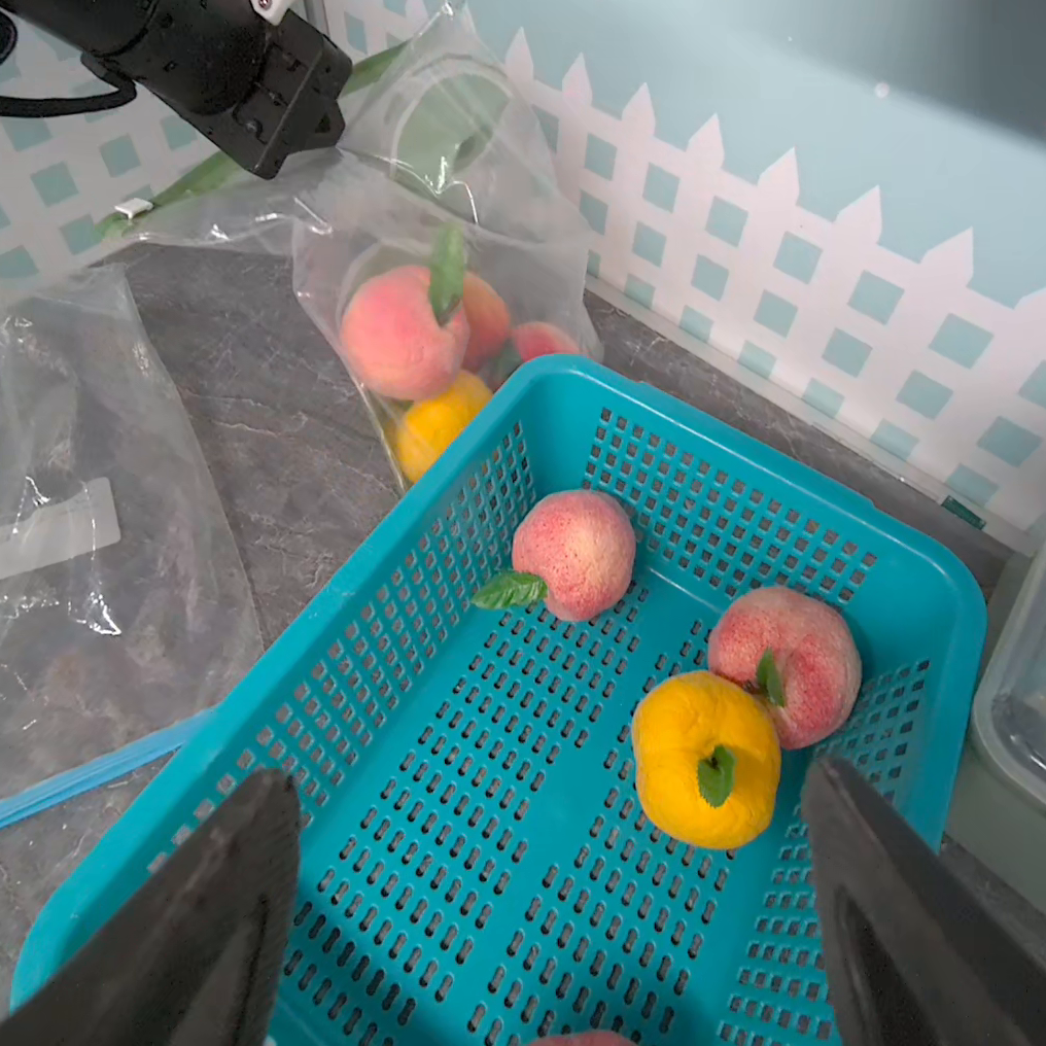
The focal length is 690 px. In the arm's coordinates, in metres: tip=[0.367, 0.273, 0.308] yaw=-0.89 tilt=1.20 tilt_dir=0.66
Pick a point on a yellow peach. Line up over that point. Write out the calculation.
Yellow peach: at (707, 762)
Spot straight below the gripper: (509, 1024)
Gap right in the image: about 0.088 m
Gap up in the image: about 0.087 m
Image right, in the arm's axes = (cos(yaw), sin(yaw)) = (cos(-0.89), sin(-0.89)) = (0.629, -0.777)
Image up, in the arm's axes = (-sin(yaw), cos(yaw)) = (0.777, 0.629)
Move = gap right * image right + gap up * image up = 0.088 * (0.629, -0.777) + 0.087 * (0.777, 0.629) = (0.123, -0.014) m
Target = tip + move = (0.367, 0.273) + (0.123, -0.014) = (0.490, 0.259) m
Length of the move = sqrt(0.123^2 + (-0.014)^2) = 0.124 m
Lined up before the move (within 0.02 m)? 0.124 >= 0.02, so no
